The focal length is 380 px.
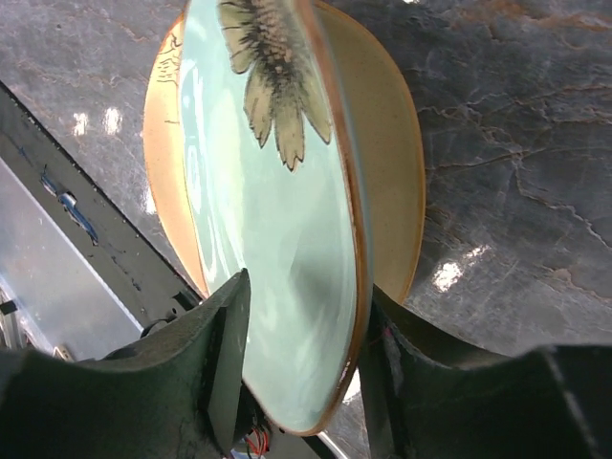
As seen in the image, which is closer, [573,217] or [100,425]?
[100,425]

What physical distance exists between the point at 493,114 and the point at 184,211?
201 mm

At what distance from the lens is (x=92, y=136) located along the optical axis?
352mm

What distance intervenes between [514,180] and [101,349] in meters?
0.561

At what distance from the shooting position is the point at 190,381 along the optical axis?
0.239 ft

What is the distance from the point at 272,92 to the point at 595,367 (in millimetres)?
125

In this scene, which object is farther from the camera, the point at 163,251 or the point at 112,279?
the point at 112,279

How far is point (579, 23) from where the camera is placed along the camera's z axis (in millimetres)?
126

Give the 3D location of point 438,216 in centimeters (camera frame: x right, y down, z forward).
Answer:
(6.3, -0.6, 17.6)

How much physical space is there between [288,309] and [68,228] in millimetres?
408

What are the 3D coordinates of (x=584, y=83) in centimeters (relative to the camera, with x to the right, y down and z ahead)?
(9.8, -5.1, 13.0)

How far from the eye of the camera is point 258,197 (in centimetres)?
16.5

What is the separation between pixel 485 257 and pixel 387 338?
0.344 feet

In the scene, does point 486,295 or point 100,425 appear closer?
point 100,425

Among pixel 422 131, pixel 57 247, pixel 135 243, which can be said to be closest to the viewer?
pixel 422 131

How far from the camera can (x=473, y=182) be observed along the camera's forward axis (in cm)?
16.2

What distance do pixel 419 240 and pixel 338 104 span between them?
7.7cm

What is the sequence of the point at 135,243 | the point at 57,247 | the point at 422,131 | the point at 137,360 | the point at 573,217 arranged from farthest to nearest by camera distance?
1. the point at 57,247
2. the point at 135,243
3. the point at 422,131
4. the point at 573,217
5. the point at 137,360

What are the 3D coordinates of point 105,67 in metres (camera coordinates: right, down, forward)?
(-0.162, -0.133, 0.302)

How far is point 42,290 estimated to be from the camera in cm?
61.1

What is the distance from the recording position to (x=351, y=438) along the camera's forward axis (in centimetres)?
26.7

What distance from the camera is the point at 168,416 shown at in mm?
61

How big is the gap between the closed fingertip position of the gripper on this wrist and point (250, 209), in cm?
4.5

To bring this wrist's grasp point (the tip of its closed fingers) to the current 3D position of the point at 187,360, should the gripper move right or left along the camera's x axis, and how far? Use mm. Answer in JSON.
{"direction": "left", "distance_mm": 21}

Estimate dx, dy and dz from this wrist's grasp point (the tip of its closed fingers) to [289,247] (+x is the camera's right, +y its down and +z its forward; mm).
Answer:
(-4, -14, 3)

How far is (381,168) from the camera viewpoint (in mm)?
160

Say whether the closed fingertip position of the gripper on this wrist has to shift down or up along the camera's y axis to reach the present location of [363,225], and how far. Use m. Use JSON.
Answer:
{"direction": "up", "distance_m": 0.022}
